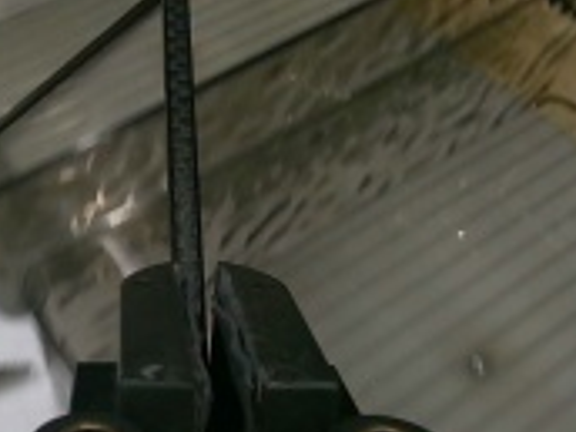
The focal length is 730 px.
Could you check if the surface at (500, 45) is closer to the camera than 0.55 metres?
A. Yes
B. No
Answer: A
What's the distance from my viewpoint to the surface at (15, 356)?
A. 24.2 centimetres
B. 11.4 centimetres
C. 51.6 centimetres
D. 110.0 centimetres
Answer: A
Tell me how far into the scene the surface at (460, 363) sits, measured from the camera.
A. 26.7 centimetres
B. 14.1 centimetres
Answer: A
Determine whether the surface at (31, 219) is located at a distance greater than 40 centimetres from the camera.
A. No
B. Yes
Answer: A
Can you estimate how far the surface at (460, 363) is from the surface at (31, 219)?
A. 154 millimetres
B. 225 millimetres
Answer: A
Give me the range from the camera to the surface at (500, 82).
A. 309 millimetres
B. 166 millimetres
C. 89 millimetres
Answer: A
